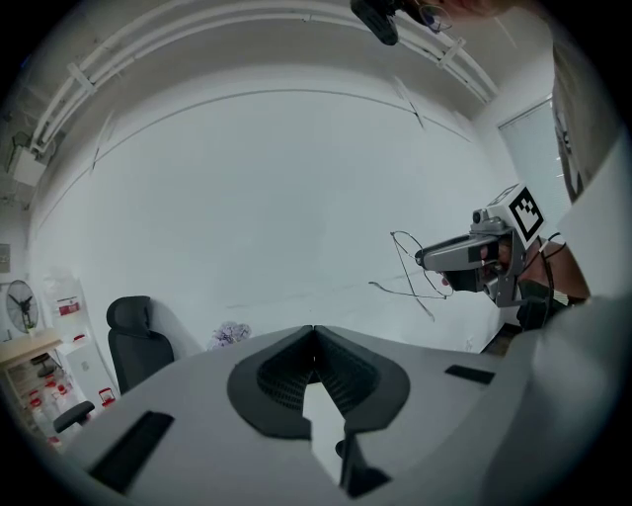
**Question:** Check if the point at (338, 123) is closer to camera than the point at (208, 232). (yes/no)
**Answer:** no

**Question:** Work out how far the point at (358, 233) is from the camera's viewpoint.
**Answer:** Roughly 59.5 centimetres.

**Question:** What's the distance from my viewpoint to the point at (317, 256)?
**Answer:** The point at (317, 256) sits about 56.7 centimetres away.

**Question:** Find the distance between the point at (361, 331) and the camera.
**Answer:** Approximately 58.3 centimetres.

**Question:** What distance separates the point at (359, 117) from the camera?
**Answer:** Depth: 61.6 centimetres.

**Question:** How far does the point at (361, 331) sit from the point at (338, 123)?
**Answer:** 98.4 centimetres

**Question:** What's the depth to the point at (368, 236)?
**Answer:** It's 60.2 centimetres away.

